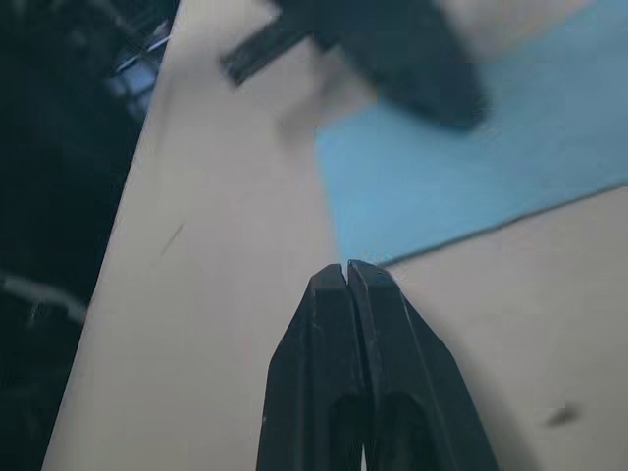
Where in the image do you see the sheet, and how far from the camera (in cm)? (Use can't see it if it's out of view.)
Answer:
(491, 185), 10.8 centimetres
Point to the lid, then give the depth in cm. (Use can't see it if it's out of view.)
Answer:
can't see it
